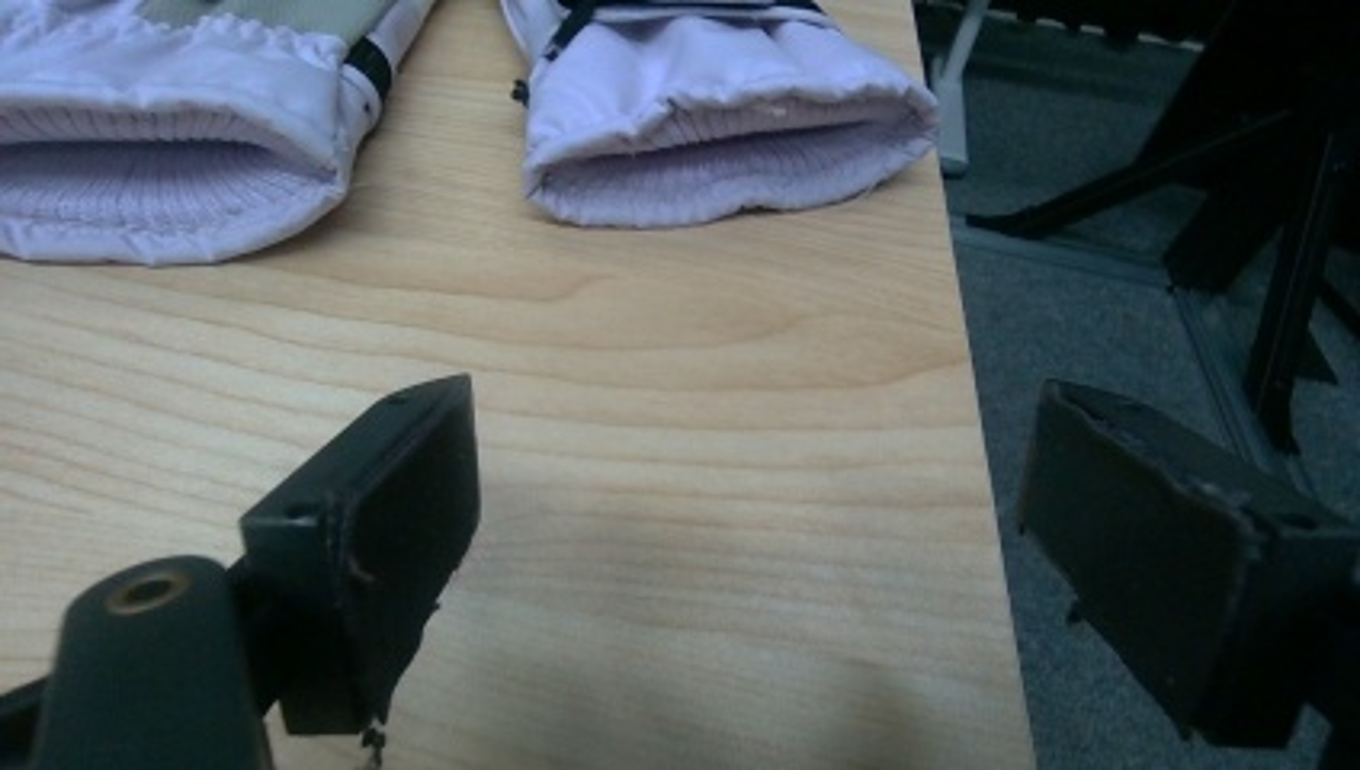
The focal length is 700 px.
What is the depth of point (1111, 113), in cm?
160.9
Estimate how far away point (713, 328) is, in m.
0.17
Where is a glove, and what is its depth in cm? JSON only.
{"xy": [716, 107], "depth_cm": 17.5}
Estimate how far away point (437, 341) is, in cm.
15.7
